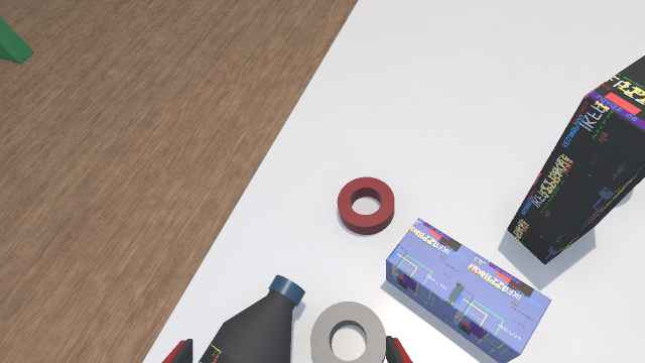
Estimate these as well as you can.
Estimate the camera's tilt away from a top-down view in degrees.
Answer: 34
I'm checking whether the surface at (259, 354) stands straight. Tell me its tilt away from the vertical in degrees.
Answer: 59
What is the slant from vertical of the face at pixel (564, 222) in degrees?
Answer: 0
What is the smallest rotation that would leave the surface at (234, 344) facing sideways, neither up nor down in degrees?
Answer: 84
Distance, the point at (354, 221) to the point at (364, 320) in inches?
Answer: 3.7
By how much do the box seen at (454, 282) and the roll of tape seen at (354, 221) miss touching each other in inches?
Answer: 1.2
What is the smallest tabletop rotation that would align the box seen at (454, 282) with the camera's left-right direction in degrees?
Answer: 41
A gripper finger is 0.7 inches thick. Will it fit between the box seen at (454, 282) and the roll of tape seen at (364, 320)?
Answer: yes
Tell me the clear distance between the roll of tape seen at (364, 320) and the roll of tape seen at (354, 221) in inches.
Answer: 2.9
